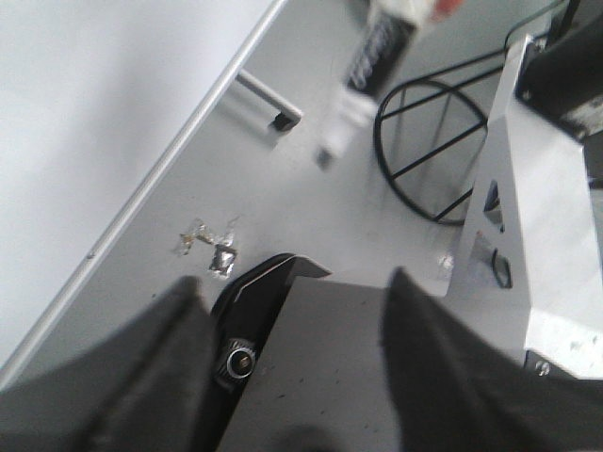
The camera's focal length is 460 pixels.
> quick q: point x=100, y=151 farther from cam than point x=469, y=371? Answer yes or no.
yes
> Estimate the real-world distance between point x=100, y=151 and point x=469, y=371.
0.295 m
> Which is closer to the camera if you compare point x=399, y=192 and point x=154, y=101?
point x=154, y=101
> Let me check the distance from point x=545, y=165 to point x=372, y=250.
0.815 m
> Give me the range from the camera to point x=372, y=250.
1.260 m
